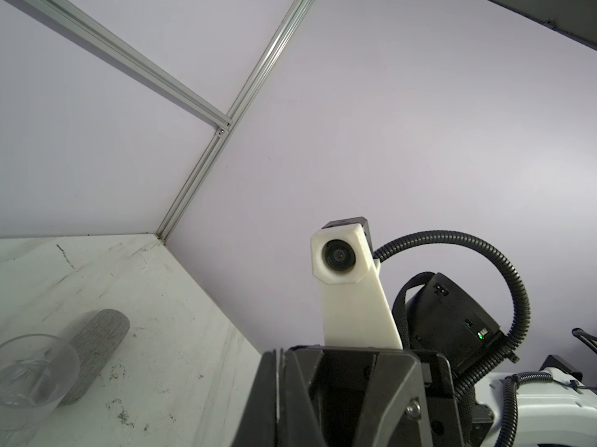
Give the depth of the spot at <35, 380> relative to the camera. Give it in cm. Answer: 31.9
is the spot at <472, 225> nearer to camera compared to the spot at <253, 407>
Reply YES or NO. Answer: NO
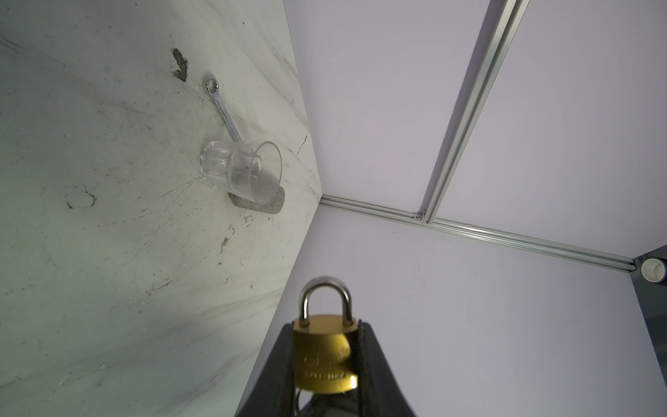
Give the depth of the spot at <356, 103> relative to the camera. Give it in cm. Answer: 57.8
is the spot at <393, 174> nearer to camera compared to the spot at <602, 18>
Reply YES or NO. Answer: NO
